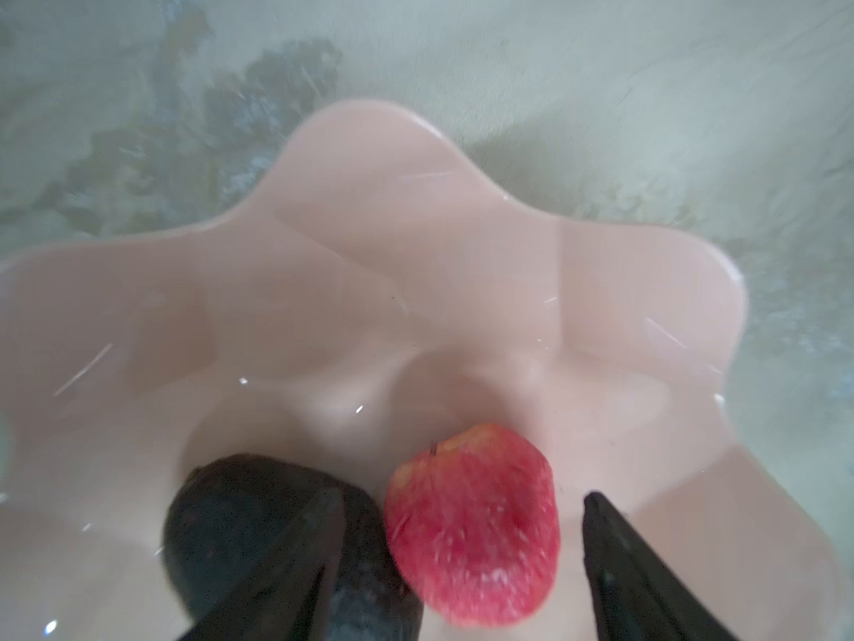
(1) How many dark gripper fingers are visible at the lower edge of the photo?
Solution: Two dark gripper fingers are visible.
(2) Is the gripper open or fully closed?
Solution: Open.
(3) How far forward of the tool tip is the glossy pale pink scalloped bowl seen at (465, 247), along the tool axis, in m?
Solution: Around 0.050 metres to go.
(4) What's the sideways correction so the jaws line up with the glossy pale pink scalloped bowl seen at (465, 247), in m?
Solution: Roughly 0.003 metres right for the glossy pale pink scalloped bowl seen at (465, 247).
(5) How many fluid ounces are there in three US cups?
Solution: There are 24 US fluid ounces in three US cups.
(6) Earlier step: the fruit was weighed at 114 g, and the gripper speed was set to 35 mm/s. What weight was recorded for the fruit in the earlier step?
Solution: The recorded weight of the fruit was 114 g.
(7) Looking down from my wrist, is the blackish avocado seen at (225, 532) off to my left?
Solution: yes
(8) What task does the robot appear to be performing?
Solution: Grasping the red apple in the bowl.
